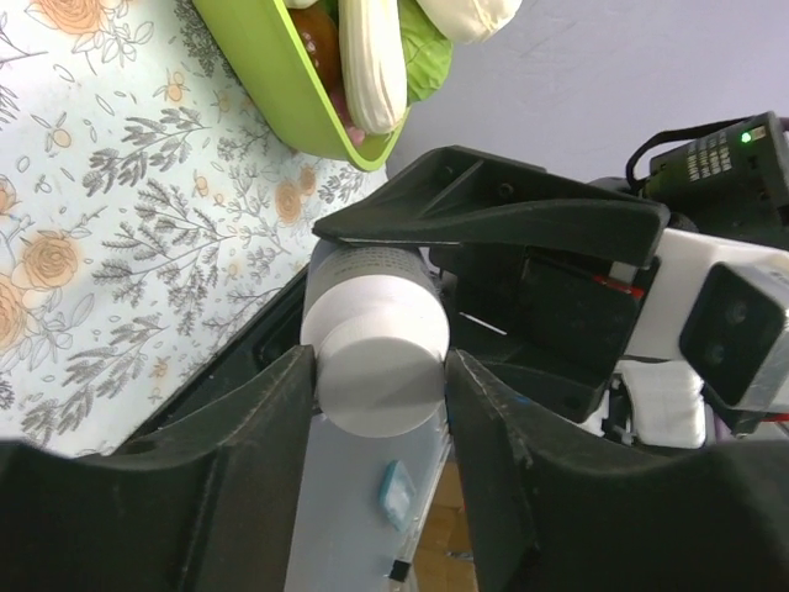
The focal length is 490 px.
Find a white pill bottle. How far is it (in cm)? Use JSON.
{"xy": [376, 326], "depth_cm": 13.7}
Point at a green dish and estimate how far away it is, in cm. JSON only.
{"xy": [255, 36], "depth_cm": 31.2}
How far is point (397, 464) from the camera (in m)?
0.686
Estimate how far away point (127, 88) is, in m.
0.282
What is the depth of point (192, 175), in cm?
33.2
